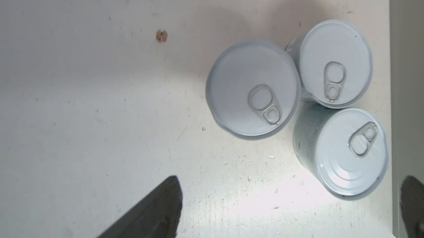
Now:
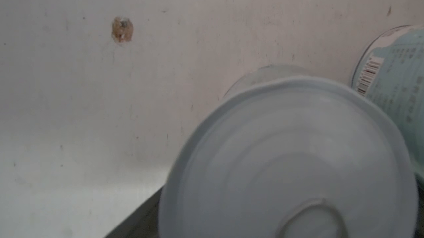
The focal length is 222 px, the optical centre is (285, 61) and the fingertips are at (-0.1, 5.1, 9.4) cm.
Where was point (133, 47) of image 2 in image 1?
[167, 45]
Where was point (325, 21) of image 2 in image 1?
[267, 29]
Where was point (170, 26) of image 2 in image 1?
[187, 33]
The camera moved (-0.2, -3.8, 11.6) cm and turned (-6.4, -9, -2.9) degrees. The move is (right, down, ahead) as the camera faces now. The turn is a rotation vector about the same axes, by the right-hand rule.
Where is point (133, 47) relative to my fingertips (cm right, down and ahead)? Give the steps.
Same point in image 1: (167, 45)
Lens distortion: small
With the camera's turn undone = (167, 45) rotated by (6.4, 9, 2.9) degrees = (209, 17)
Parallax in x = 209 − 133 = 76 px
Pixels from centre = 209 − 285 = -76 px
Depth = (focal length × move right − pixels from centre × move ahead) ÷ parallax = (222 × (-0.2) − (-76) × 11.6) ÷ 76 = (-44.4 − (-881.6)) ÷ 76 = 837.2 ÷ 76 = 11.0 cm
Right of the camera ≈ -7.7 cm
Down from the camera ≈ -0.7 cm
Offset = (right, down, depth) − fingertips = (-7.7, -0.7, 11.0) − (-0.1, 5.1, 9.4) = (-7.6, -5.8, 1.6) cm
Between the fingers? no
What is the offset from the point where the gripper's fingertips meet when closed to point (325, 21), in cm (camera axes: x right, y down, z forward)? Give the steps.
Same point in image 1: (267, 29)
Lens distortion: small
With the camera's turn undone = (267, 29) rotated by (6.4, 9, 2.9) degrees = (304, 3)
Parallax in x = 304 − 325 = -21 px
Pixels from centre = 304 − 285 = 19 px
Depth = (focal length × move right − pixels from centre × move ahead) ÷ parallax = (222 × (-0.2) − 19 × 11.6) ÷ (-21) = (-44.4 − 220.4) ÷ (-21) = -264.8 ÷ (-21) = 12.6 cm
Right of the camera = (x − centre x) × depth ÷ focal length = (325 − 285) × 12.6 ÷ 222 = 2.3 cm
Down from the camera = (y − centre y) × depth ÷ focal length = (21 − 61) × 12.6 ÷ 222 = -2.3 cm
Offset = (right, down, depth) − fingertips = (2.3, -2.3, 12.6) − (-0.1, 5.1, 9.4) = (2.4, -7.4, 3.2) cm
Between the fingers? no
